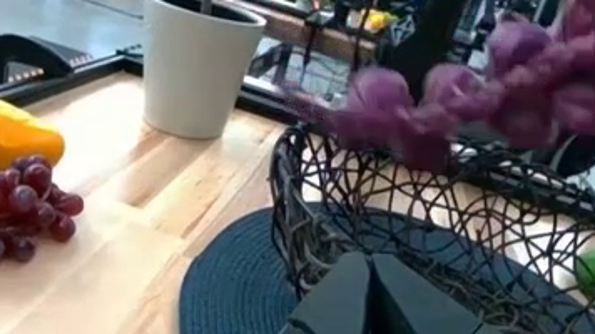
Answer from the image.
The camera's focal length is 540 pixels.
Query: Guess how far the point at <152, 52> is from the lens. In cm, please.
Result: approximately 59.9 cm
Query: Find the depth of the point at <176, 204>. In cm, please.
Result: approximately 49.0 cm
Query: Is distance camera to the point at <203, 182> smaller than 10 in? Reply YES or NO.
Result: NO
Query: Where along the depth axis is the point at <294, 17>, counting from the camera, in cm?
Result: approximately 188.7 cm
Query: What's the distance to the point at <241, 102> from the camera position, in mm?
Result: approximately 791 mm
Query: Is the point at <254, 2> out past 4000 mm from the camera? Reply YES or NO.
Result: NO
